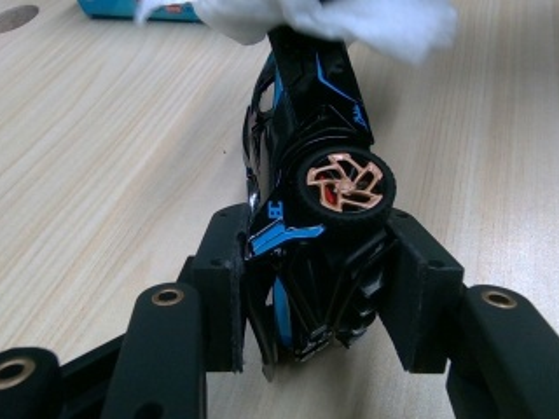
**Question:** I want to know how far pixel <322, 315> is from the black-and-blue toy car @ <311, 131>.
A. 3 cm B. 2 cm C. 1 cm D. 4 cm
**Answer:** D. 4 cm

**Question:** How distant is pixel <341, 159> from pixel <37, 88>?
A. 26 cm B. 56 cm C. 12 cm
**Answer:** A. 26 cm

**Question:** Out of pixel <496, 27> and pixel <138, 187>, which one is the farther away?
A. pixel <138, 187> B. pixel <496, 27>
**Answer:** B. pixel <496, 27>

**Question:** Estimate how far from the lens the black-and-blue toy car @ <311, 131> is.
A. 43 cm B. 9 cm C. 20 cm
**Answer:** B. 9 cm

